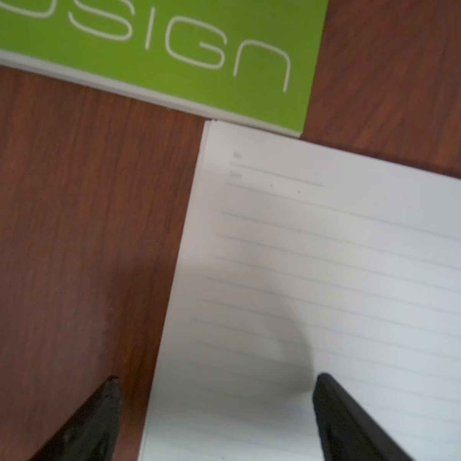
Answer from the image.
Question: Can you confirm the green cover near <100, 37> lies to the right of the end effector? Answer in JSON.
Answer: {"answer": false}

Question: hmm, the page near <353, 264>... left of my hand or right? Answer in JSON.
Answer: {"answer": "right"}

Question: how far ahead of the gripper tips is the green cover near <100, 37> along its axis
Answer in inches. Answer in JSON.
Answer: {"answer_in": 1.6}

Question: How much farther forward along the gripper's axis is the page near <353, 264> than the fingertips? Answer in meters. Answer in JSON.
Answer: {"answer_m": 0.026}

